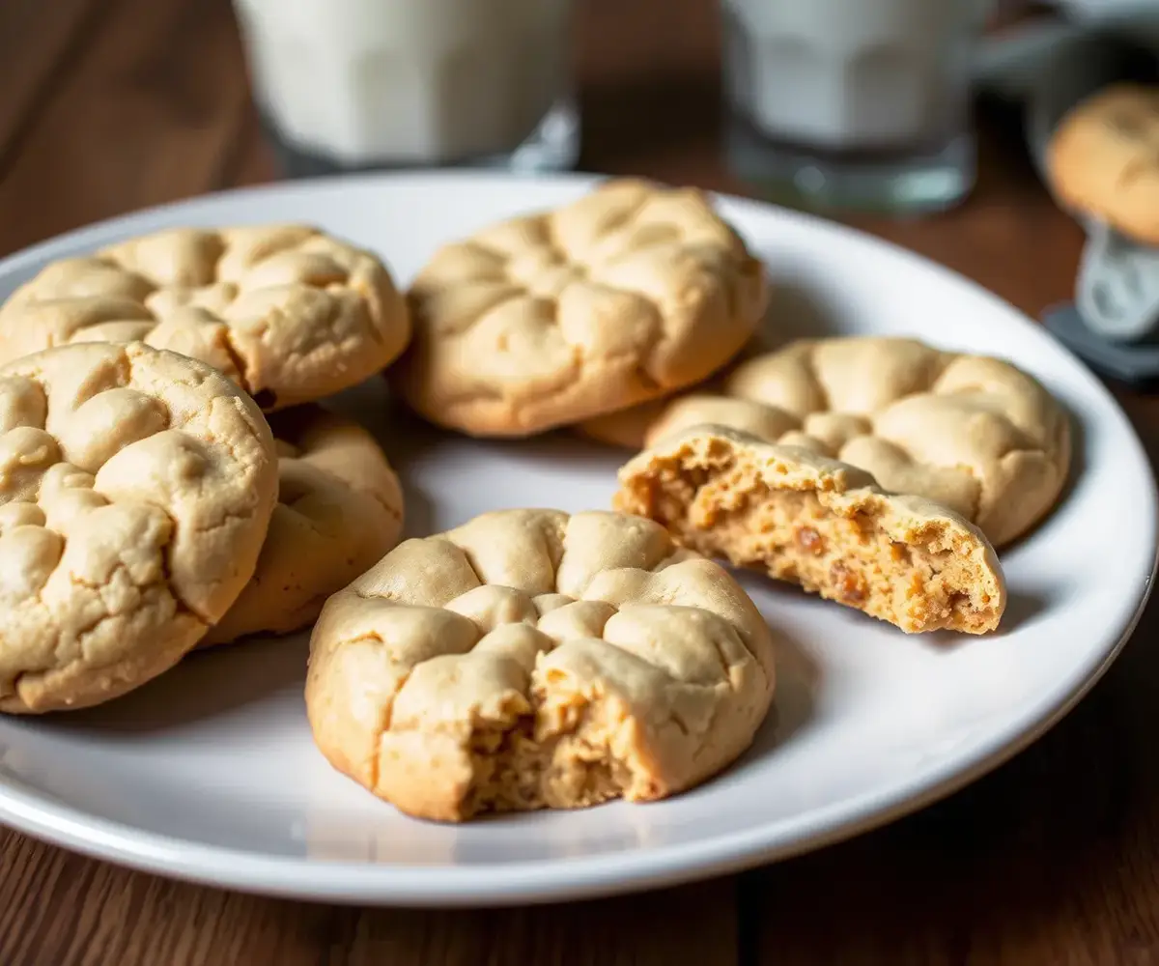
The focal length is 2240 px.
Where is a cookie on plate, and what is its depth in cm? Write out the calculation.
Location: (902, 423)
Edge pixels: (624, 420), (1068, 458)
Apparent size = sqrt((1068 - 624)**2 + (458 - 420)**2) = 446 px
True size ~ 7.6 cm
Distance from the camera = focal length * true size / apparent size = 2240 * 7.6 / 446 = 38.2 cm
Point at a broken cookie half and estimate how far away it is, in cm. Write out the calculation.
Location: (819, 526)
Edge pixels: (632, 461), (1003, 596)
Apparent size = sqrt((1003 - 632)**2 + (596 - 461)**2) = 395 px
True size ~ 6.2 cm
Distance from the camera = focal length * true size / apparent size = 2240 * 6.2 / 395 = 35.2 cm
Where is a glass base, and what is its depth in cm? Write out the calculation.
Location: (521, 160)
Edge pixels: (274, 157), (579, 144)
Apparent size = sqrt((579 - 274)**2 + (157 - 144)**2) = 305 px
True size ~ 7.0 cm
Distance from the camera = focal length * true size / apparent size = 2240 * 7.0 / 305 = 51.4 cm
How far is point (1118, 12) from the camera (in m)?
0.500
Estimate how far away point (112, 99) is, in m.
0.568
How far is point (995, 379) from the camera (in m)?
0.385
